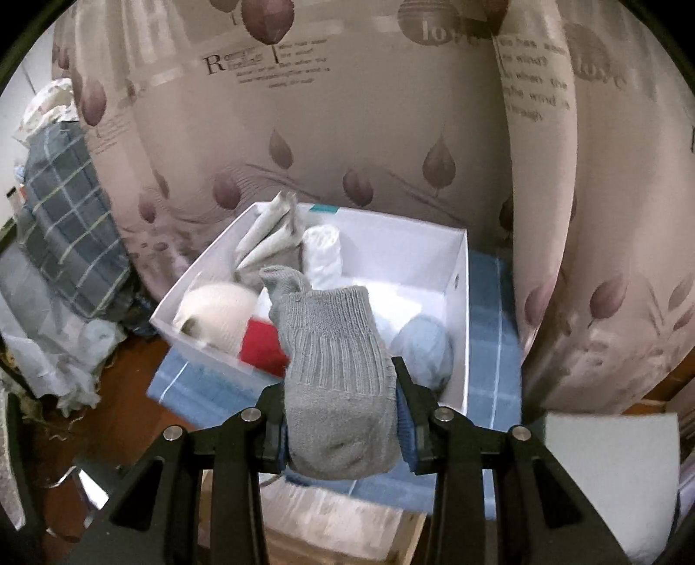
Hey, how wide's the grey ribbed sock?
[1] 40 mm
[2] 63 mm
[1]
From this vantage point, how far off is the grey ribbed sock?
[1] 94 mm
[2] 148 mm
[1]
